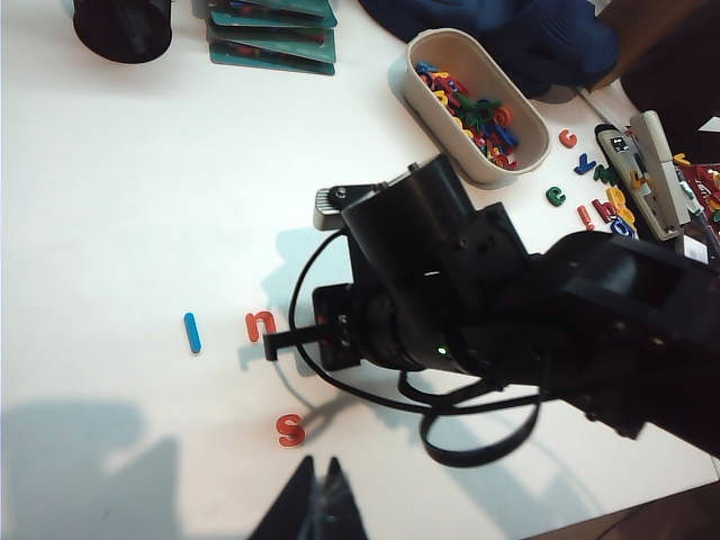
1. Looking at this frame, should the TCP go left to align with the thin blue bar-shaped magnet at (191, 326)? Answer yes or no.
Yes.
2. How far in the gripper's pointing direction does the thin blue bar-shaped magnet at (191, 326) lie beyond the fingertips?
Around 260 millimetres.
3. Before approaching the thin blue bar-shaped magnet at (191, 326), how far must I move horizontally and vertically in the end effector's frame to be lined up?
Left by 131 millimetres, then down by 150 millimetres.
